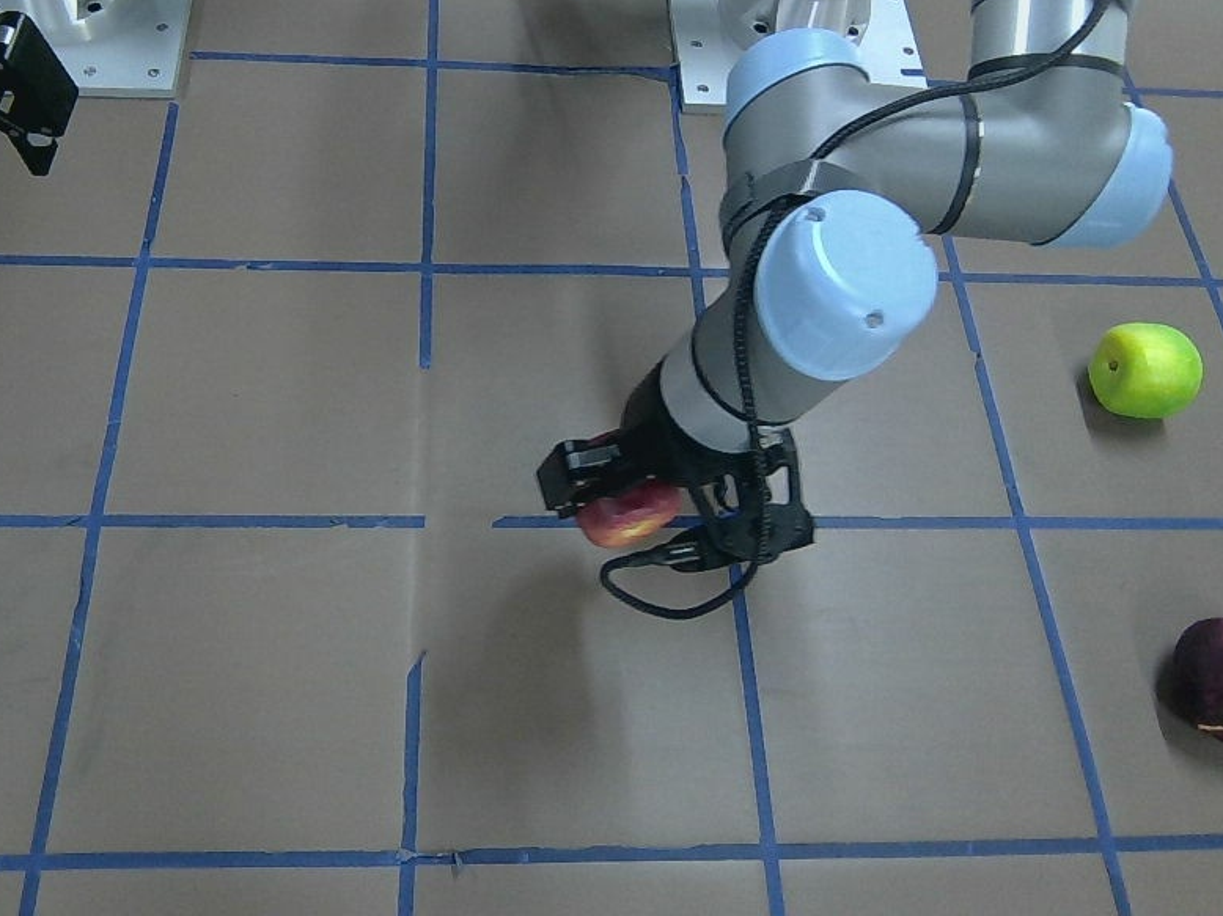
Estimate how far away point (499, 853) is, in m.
0.739
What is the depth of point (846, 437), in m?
0.908
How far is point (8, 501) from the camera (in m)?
0.844
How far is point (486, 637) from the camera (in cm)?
81.1
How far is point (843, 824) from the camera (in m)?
0.759
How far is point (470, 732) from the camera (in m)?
0.775
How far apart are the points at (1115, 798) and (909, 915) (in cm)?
17.5
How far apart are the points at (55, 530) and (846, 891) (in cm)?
62.5
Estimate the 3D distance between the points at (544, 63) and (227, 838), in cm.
75.3
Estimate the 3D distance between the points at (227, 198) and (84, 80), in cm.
19.5
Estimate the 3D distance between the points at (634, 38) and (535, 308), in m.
0.350
